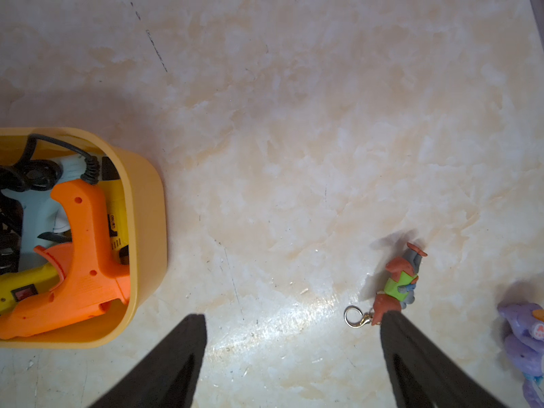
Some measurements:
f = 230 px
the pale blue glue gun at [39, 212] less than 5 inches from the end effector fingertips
no
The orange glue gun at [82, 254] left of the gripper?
yes
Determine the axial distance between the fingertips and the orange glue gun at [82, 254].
85 millimeters more.
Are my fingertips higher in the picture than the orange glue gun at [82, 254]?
No.
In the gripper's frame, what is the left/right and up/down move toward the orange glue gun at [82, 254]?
Move the gripper 172 millimeters to the left and 33 millimeters down.
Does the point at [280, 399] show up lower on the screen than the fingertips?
Yes.
